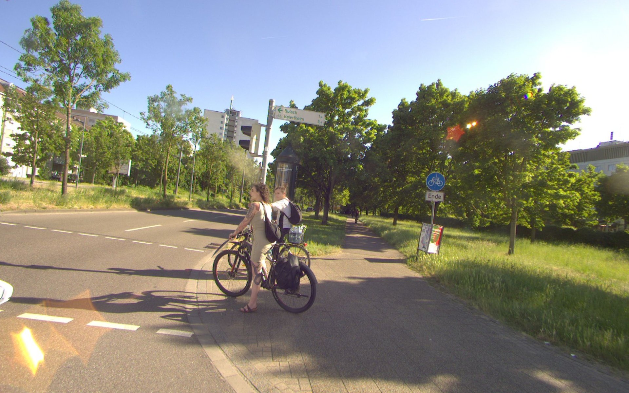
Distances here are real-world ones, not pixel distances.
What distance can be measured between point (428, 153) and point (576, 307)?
24.5 meters

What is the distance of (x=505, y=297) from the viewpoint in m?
6.61

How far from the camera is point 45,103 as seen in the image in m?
25.0

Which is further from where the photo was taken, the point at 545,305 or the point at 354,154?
the point at 354,154

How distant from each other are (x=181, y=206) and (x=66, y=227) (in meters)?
16.0

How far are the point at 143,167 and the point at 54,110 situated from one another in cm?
4277

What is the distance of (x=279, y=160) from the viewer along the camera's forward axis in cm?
2096

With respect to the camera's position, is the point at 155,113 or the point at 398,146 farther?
the point at 398,146

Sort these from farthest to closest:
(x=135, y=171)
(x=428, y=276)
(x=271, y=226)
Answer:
(x=135, y=171) → (x=428, y=276) → (x=271, y=226)

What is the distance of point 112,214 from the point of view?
15147mm

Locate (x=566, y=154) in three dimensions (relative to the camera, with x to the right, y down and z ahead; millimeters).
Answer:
(22137, -4291, 28505)

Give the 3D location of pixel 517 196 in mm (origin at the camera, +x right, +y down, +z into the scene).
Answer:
(10273, -410, 16471)

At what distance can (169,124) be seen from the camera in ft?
75.0

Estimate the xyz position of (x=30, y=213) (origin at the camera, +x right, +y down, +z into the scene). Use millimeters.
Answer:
(-9703, 269, 10990)

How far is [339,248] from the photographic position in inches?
465

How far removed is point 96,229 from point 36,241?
3.19m

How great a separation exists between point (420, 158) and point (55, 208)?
74.6ft

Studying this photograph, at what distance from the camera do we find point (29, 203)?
499 inches

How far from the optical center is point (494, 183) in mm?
18137

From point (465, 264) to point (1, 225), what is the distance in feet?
39.6

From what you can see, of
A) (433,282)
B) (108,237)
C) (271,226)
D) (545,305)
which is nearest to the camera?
(271,226)

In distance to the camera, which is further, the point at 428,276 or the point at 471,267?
the point at 471,267

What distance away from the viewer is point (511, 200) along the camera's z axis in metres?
18.5
